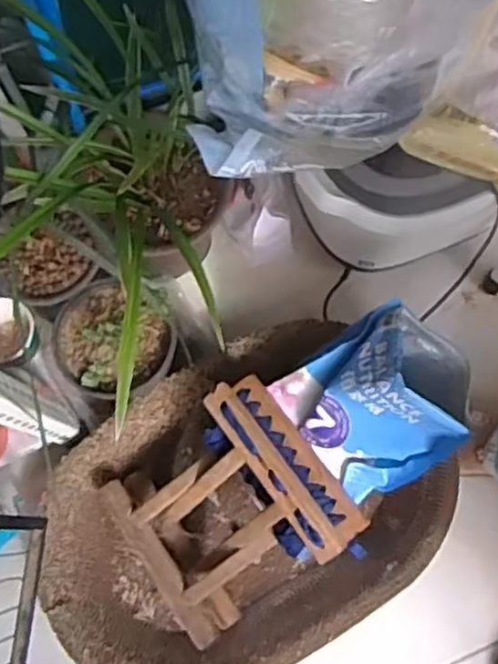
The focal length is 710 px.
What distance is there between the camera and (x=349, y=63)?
466mm

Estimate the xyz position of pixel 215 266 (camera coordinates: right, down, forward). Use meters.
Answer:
(-0.053, -0.105, 1.128)

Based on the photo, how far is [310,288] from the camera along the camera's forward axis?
112.7cm

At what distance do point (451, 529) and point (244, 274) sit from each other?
1.585ft

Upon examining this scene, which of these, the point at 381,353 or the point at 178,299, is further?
the point at 178,299

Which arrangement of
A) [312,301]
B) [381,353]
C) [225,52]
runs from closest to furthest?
[225,52] → [381,353] → [312,301]

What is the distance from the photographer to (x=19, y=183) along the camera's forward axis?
2.399ft

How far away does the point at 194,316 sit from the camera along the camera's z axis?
3.450 feet

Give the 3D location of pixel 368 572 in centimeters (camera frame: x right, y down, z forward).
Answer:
(16.0, 32.3, 96.4)

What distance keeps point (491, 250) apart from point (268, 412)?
1.493 feet

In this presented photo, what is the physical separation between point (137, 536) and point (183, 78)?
0.58 m

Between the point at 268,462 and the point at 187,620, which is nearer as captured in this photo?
the point at 268,462

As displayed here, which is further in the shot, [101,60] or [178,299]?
[178,299]

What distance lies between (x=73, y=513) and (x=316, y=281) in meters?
0.50

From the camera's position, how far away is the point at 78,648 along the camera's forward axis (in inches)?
35.60

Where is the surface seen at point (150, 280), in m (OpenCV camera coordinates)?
(-0.149, -0.079, 1.075)

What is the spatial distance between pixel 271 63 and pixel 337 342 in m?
0.44

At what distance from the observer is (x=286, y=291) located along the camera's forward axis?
1.13 m

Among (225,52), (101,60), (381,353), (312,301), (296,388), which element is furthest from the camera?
(312,301)

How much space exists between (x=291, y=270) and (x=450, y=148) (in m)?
0.36

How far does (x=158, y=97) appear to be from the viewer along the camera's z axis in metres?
0.82

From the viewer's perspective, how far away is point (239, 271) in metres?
1.13

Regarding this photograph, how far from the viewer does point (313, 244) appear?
111.9cm
